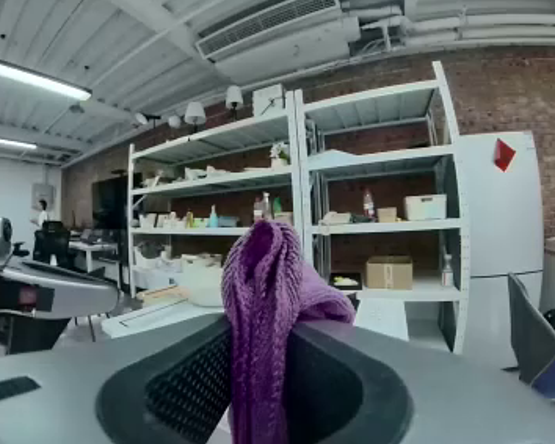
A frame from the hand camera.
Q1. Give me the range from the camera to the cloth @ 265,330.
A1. It's 9.1 cm away.

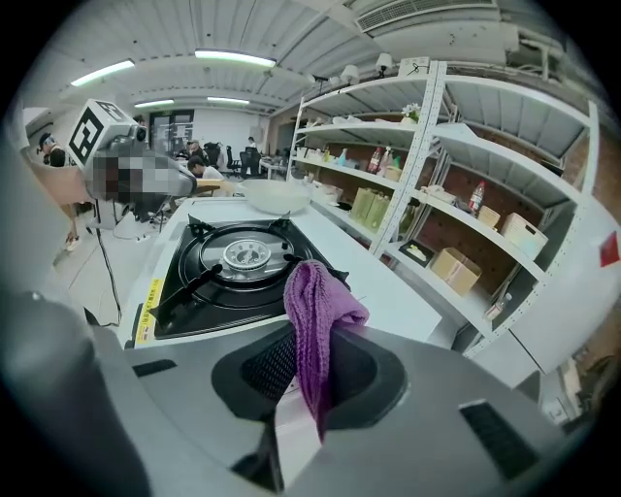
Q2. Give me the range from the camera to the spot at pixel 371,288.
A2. It's 31.9 cm away.

